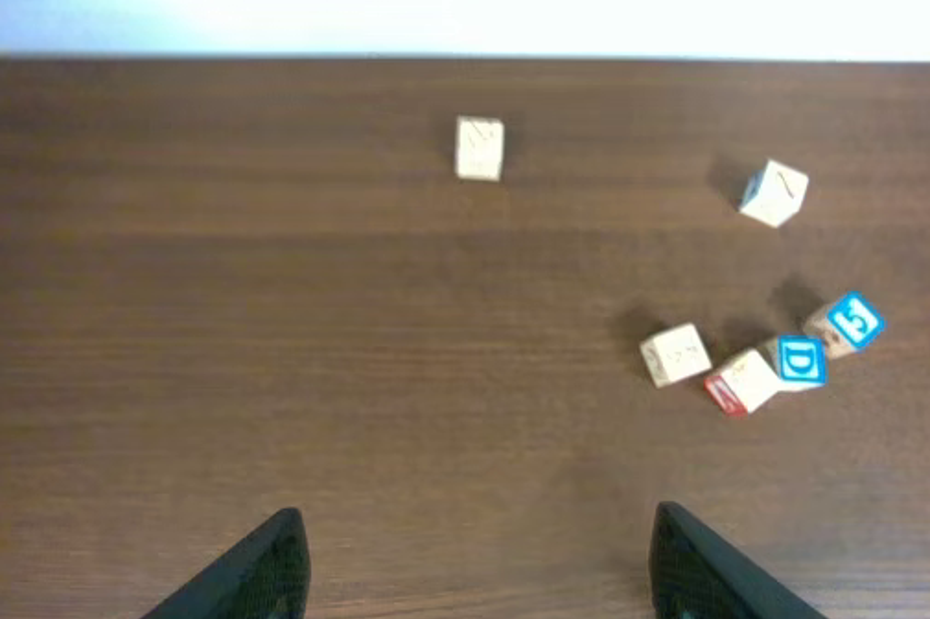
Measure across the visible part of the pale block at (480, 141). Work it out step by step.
Actual size ≈ 4.1 cm
Opposite edges: (480, 118), (480, 179)
Apparent size = 179 − 118 = 61 px
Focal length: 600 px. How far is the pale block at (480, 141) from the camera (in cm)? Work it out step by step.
Depth = focal length × actual size / apparent size = 600 × 4.1 / 61 = 40.3 cm
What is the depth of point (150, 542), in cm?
36.3
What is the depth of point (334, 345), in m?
0.401
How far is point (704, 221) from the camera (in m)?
0.441
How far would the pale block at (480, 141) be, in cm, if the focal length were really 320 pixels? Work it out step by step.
Depth = focal length × actual size / apparent size = 320 × 4.1 / 61 = 21.5 cm
